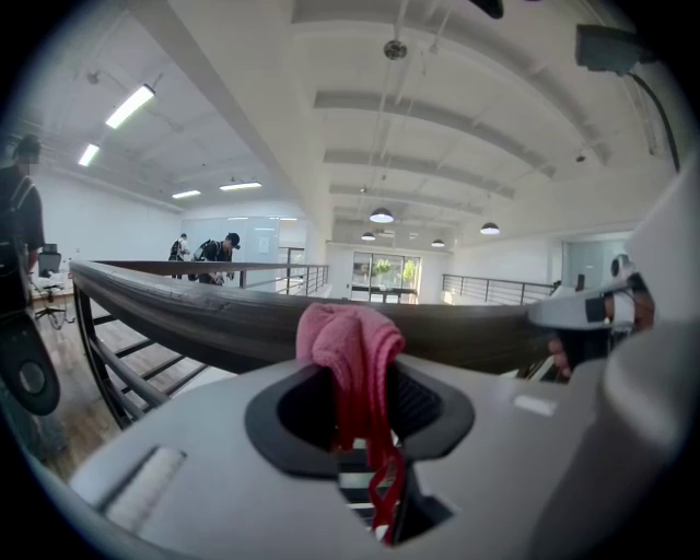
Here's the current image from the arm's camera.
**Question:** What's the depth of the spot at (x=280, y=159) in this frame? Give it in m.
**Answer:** Its depth is about 1.547 m.

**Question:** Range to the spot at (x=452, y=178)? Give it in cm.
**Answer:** Its depth is about 340.7 cm.

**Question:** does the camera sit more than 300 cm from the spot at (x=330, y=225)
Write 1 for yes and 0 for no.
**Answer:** 1

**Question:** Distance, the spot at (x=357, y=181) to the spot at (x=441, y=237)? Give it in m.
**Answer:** About 4.372 m, straight-line.

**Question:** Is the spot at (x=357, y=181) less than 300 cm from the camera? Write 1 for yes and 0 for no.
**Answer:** 0

